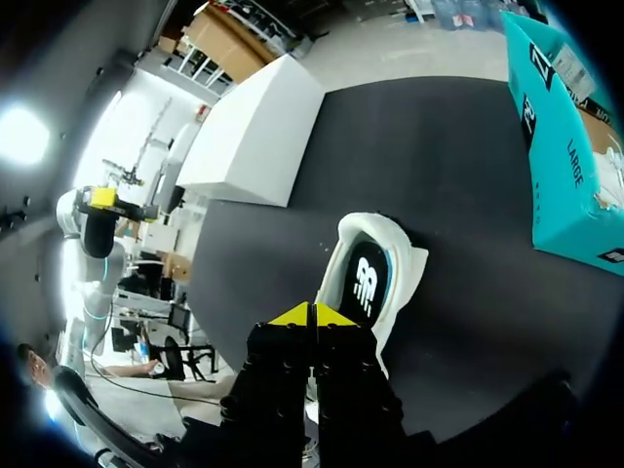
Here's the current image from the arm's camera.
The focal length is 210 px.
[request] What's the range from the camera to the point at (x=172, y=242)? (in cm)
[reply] 300
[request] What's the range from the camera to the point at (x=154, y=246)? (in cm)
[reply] 273
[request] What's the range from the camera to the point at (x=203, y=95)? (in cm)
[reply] 344
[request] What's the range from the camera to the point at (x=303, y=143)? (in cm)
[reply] 40
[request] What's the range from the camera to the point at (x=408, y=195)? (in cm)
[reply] 26
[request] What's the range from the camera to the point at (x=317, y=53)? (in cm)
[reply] 209
